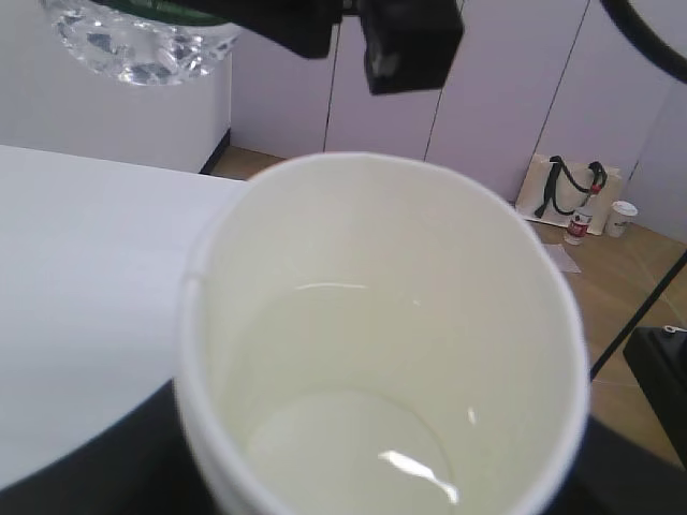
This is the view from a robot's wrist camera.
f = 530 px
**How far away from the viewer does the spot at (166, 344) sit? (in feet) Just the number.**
1.0

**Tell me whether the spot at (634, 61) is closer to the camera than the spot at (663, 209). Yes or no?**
yes

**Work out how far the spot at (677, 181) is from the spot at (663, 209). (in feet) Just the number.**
0.4

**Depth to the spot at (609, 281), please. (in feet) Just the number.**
5.9

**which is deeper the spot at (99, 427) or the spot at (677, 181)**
spot at (677, 181)

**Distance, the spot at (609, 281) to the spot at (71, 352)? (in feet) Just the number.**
6.0

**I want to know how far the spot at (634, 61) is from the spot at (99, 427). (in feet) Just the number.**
6.7

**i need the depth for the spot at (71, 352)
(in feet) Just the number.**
1.0

